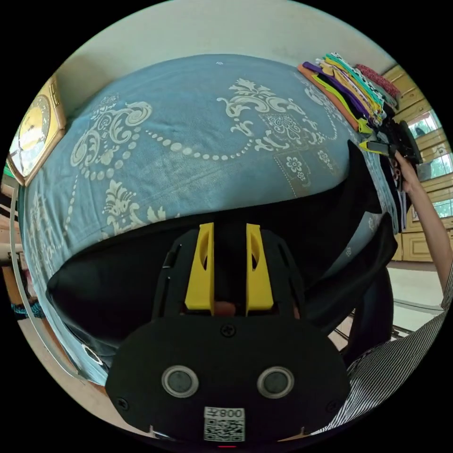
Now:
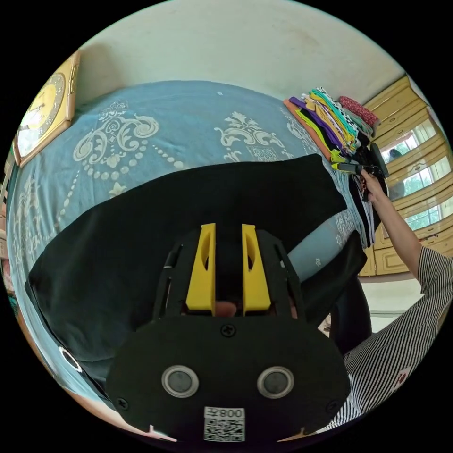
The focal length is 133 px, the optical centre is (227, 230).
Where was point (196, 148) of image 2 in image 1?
[196, 124]
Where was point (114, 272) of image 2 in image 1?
[118, 276]
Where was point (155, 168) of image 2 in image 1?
[150, 155]
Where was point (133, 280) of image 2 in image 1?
[136, 283]
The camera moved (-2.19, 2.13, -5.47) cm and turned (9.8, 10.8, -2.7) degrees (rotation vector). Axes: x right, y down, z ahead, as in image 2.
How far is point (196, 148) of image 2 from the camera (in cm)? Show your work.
Match in image 1: (196, 124)
Lens distortion: too large to triangulate
Estimated depth ~ 31.1 cm
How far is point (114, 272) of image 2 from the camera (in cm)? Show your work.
Match in image 1: (118, 276)
Lens distortion: too large to triangulate
Estimated depth ~ 17.4 cm
